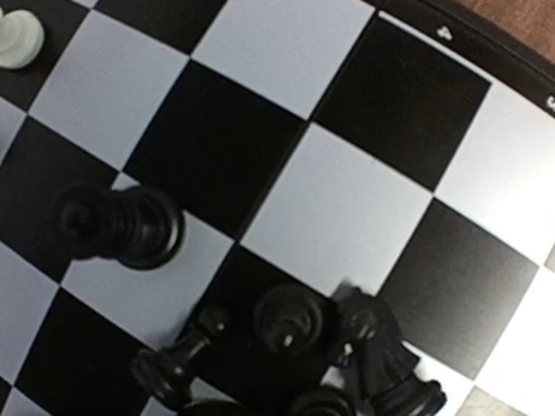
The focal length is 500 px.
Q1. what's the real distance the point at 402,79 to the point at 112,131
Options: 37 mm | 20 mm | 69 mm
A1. 69 mm

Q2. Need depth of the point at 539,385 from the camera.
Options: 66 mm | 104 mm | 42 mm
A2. 104 mm

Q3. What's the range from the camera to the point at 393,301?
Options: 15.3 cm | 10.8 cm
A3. 10.8 cm

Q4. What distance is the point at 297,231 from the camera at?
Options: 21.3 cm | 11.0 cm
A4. 11.0 cm

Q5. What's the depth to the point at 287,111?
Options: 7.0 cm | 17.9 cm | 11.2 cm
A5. 11.2 cm

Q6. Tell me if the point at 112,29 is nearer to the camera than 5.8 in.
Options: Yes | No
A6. Yes

